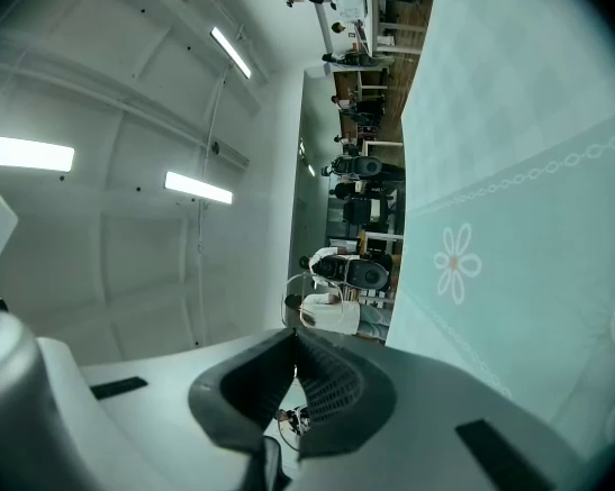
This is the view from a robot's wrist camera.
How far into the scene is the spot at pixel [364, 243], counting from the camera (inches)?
85.2 inches.
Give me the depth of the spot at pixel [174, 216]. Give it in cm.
237.4 centimeters.
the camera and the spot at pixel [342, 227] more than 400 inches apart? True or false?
False.
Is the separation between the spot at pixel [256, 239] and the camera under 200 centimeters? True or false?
False.
